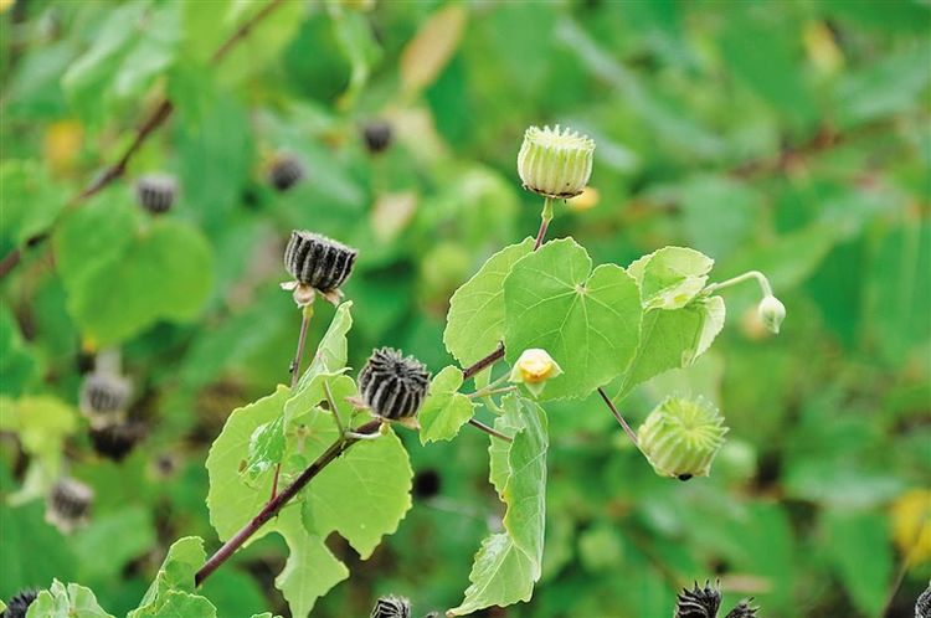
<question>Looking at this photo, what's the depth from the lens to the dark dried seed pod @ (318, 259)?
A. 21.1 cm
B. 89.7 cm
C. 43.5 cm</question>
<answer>C. 43.5 cm</answer>
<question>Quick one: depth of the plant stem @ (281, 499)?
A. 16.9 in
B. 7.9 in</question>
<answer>A. 16.9 in</answer>
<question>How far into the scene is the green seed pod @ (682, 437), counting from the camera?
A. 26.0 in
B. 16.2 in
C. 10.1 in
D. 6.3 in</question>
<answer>B. 16.2 in</answer>
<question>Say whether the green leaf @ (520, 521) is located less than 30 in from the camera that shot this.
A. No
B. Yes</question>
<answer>B. Yes</answer>
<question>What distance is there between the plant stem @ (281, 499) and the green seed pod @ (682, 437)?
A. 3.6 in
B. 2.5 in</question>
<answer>A. 3.6 in</answer>
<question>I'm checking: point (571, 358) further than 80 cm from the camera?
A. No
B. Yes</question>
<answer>A. No</answer>
